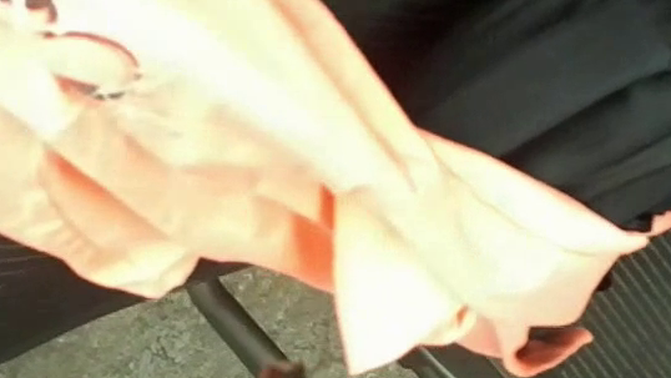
Depth estimate for the surface at (304, 322), please. I need it in centimetres. A rough figure will do. Spell it out.
Answer: One hundred forty-three centimetres.
In this picture, how far from the camera is the sweatshirt at (267, 156)? I need it in centimetres. A rough figure will do. Spell it out.
Answer: Twenty-eight centimetres.
Along the viewing direction, how far away is the surface at (453, 251)? I need it in centimetres. A rough figure will do. Spell it out.
Answer: Thirty-three centimetres.
